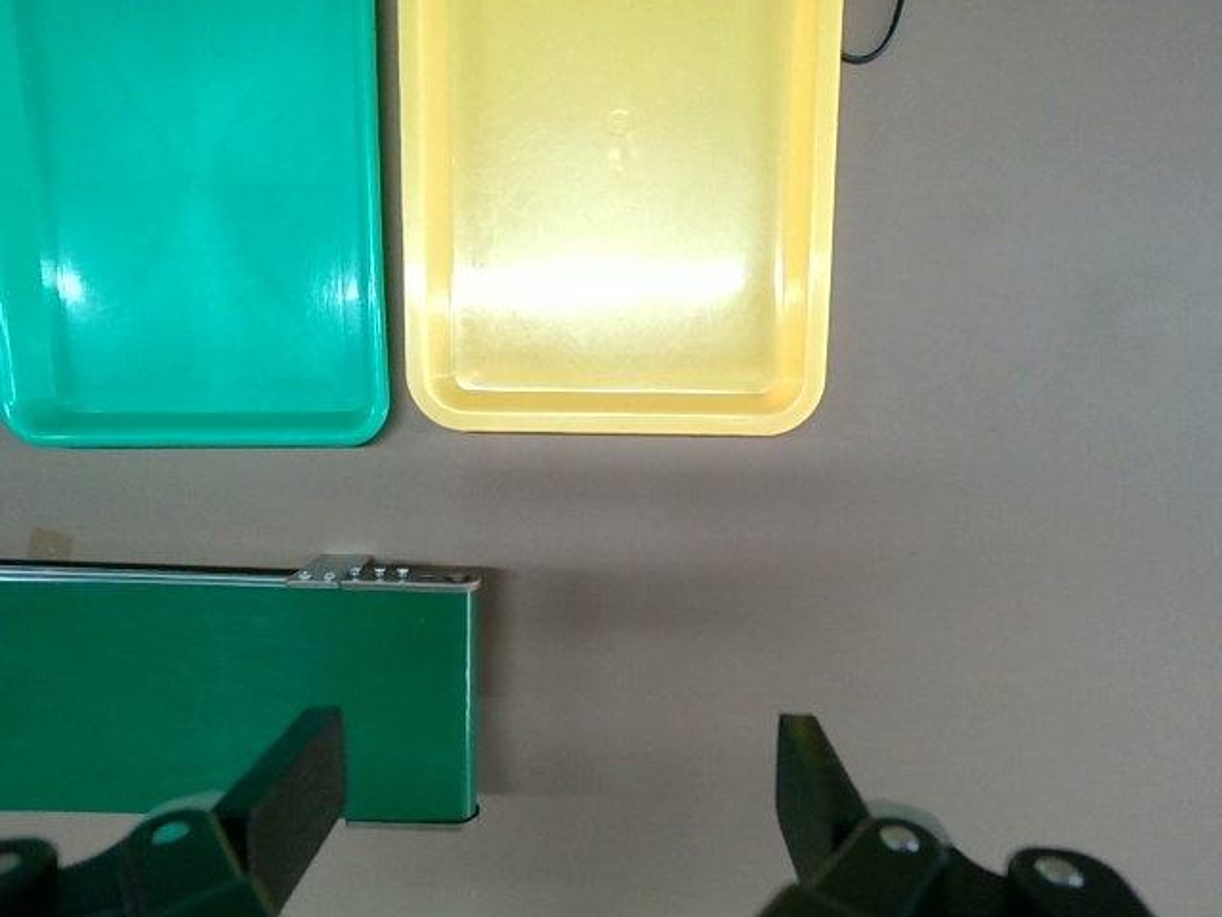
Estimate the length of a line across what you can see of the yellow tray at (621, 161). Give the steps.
True size ≈ 26.6 cm
Opposite edges: (403, 217), (831, 217)
Apparent size = 831 - 403 = 428 px
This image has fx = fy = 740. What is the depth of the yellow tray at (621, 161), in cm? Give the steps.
Depth = focal length * true size / apparent size = 740 * 26.6 / 428 = 46.0 cm
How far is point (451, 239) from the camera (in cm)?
47.9
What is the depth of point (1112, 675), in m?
0.52
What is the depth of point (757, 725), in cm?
52.2
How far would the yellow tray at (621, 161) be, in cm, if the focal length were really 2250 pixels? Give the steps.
Depth = focal length * true size / apparent size = 2250 * 26.6 / 428 = 139.8 cm
